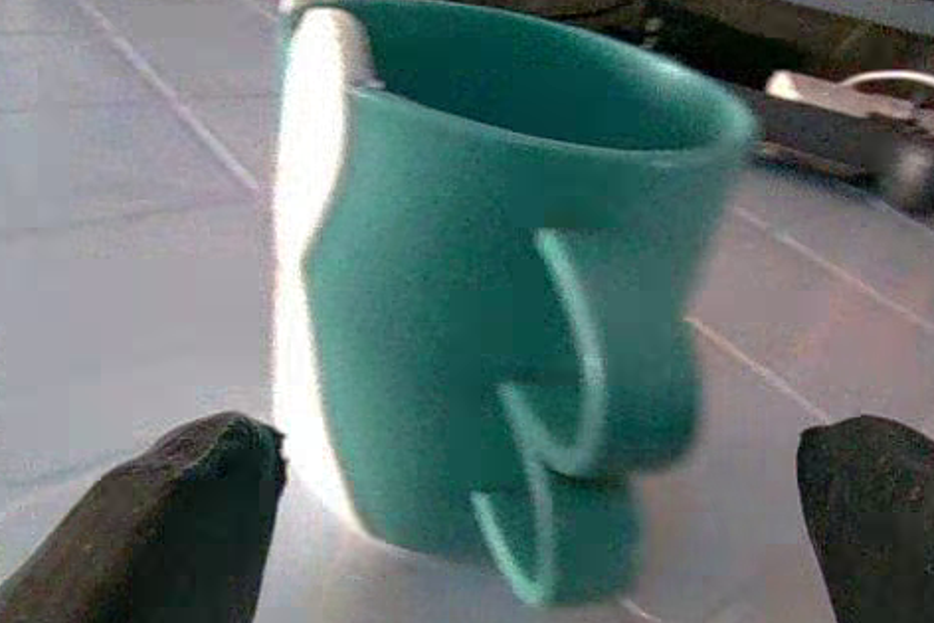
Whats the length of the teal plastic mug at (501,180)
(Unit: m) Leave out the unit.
0.116
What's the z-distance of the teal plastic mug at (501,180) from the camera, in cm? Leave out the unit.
11.1
